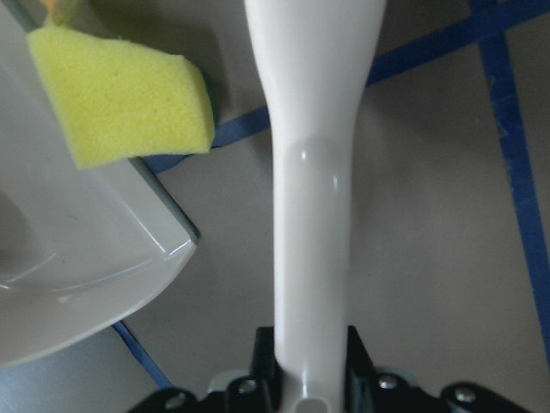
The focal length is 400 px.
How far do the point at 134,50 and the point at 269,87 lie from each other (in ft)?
0.19

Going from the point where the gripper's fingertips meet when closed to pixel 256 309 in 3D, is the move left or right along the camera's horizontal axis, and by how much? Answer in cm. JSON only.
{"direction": "left", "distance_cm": 2.4}

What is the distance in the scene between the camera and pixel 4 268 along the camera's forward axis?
0.24 metres

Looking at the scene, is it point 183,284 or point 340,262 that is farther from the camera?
point 183,284

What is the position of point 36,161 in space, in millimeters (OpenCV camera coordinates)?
(-122, -21, 198)

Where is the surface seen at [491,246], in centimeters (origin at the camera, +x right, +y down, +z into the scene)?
(10.3, 2.1, 19.2)

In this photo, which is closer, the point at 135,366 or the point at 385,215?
the point at 385,215

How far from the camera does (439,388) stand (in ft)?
0.79

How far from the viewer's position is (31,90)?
180 mm

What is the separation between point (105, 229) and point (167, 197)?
0.140 feet

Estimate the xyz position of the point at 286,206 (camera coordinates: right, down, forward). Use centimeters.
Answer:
(0.2, 0.1, 12.3)

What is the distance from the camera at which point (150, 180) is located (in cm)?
19.5

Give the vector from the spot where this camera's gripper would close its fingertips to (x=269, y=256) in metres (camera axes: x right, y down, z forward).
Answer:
(-0.016, -0.032, 0.051)

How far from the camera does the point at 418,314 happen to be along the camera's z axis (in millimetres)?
217

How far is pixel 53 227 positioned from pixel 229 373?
0.14 meters

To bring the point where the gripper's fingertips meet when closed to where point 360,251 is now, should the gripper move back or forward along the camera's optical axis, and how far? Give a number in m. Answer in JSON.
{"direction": "forward", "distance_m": 0.043}

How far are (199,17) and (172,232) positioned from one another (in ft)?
0.35

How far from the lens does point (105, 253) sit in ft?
0.73

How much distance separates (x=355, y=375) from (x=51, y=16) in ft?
0.56

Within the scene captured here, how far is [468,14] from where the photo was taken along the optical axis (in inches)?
5.83

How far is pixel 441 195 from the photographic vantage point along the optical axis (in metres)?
0.18

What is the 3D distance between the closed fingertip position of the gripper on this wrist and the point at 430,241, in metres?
0.08

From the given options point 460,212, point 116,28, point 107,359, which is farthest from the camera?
point 107,359

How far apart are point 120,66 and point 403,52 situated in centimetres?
10.9

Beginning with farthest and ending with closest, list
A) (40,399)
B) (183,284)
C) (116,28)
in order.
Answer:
(40,399) → (183,284) → (116,28)

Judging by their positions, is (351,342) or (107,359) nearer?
(351,342)

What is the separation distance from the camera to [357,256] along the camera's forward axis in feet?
0.67
